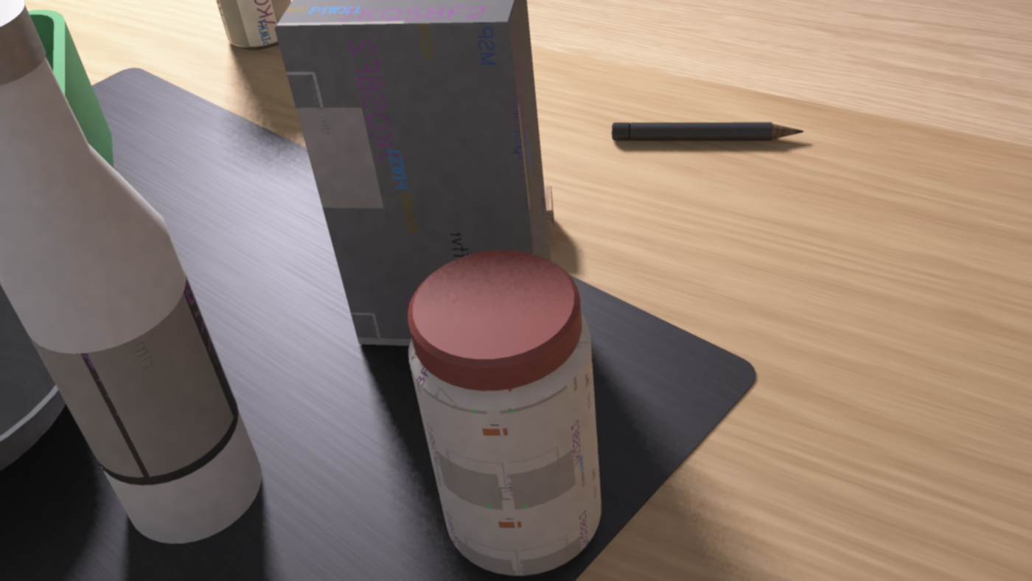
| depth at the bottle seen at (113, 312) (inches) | 14.5 |
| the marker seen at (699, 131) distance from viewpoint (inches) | 25.0 |
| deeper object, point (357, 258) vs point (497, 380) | point (357, 258) |
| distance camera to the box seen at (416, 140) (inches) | 17.5 |
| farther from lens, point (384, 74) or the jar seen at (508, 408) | point (384, 74) |
